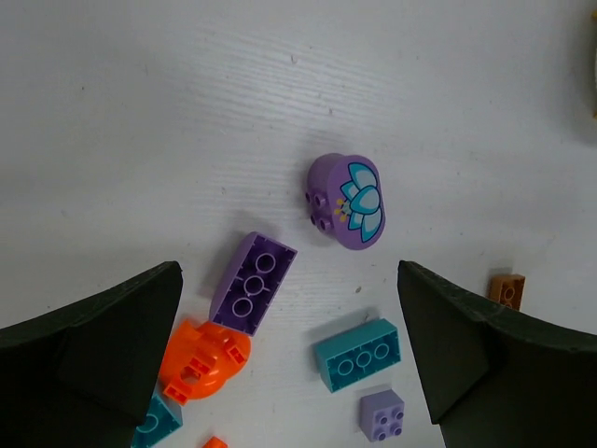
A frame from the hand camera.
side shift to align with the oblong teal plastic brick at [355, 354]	right 4.8 cm
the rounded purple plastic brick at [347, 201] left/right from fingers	right 3.5 cm
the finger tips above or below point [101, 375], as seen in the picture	above
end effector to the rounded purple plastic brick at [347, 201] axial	7.8 cm
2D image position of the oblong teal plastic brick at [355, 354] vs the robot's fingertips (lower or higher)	lower
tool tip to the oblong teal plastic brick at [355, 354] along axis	1.9 cm
